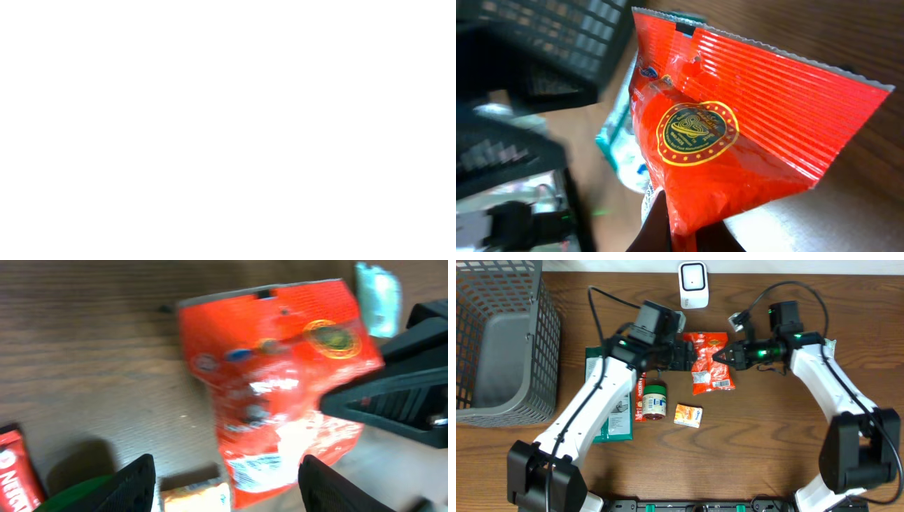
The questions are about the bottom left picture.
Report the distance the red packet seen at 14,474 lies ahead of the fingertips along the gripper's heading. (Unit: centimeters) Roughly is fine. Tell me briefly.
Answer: 7 cm from the fingertips.
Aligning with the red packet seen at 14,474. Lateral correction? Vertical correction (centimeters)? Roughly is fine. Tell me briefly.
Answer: 18 cm left and 8 cm down.
